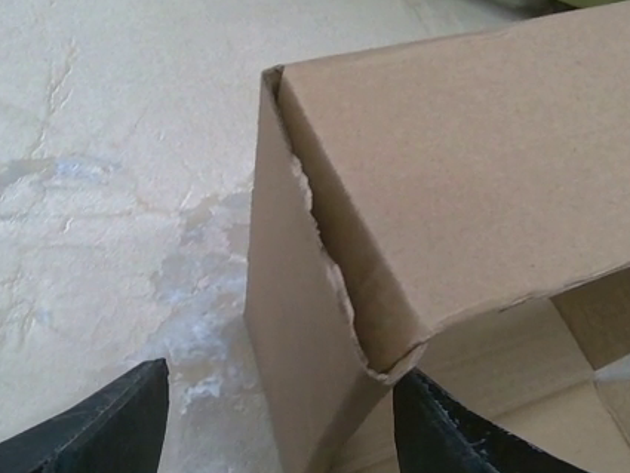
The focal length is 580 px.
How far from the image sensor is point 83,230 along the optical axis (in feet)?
0.639

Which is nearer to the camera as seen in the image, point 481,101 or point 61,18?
point 481,101

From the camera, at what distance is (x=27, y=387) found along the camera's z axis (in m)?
0.164

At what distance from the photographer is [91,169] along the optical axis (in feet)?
0.685

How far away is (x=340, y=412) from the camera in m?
0.102

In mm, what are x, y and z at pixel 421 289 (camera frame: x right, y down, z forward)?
(16, 8, 85)

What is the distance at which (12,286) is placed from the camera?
17.9cm

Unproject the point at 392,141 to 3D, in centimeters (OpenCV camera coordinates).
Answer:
(1.3, -1.6, 10.2)

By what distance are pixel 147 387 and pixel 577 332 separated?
15.6cm

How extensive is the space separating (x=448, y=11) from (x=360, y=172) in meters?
0.235

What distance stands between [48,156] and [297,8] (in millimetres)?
137

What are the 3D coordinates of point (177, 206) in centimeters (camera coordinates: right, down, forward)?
(-4.9, -1.0, 20.7)

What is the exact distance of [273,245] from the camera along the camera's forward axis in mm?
125

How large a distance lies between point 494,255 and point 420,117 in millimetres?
30

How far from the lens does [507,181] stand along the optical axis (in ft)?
0.327

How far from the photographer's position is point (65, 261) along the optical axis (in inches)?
7.38

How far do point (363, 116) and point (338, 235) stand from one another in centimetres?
2.3

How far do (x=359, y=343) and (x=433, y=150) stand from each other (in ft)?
0.118

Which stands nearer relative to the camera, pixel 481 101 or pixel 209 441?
pixel 481 101

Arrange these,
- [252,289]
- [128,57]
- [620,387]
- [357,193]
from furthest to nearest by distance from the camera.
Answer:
[128,57] > [620,387] > [252,289] > [357,193]

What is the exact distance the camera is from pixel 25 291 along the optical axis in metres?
0.179

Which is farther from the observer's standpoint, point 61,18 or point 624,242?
point 61,18

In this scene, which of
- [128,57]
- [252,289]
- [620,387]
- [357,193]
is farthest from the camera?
[128,57]
